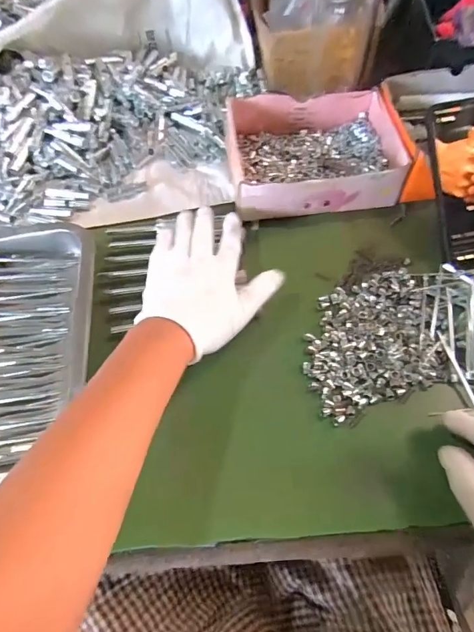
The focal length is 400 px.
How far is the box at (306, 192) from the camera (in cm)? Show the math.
Opposite edges: (226, 155), (409, 155)
Real size ≈ 20.4 cm
Apparent size = 409 - 226 = 183 px
Depth = focal length · real size / apparent size = 400 · 20.4 / 183 = 44.6 cm
